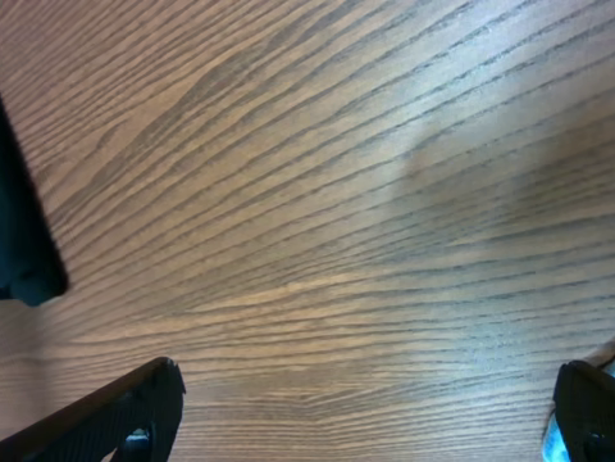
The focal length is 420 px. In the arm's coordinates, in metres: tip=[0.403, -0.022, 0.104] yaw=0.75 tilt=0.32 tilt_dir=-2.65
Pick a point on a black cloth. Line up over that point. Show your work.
Black cloth: at (10, 262)
Where the gripper would land: (442, 227)
Gap right in the picture ≈ -0.306 m
Gap up in the picture ≈ -0.060 m
Picture right, in the arm's axes = (cos(yaw), sin(yaw)) = (cos(0.75), sin(0.75)) = (0.732, 0.682)
Picture up, in the arm's axes = (-sin(yaw), cos(yaw)) = (-0.682, 0.732)
Move = gap right × picture right + gap up × picture up = -0.306 × (0.732, 0.682) + (-0.060) × (-0.682, 0.732) = (-0.183, -0.253) m
Goal = tip + move = (0.403, -0.022) + (-0.183, -0.253) = (0.220, -0.275) m
Distance to move = √((-0.183)² + (-0.253)²) = 0.312 m
Lined up before moving (within 0.02 m)? 0.312 ≥ 0.02, so no
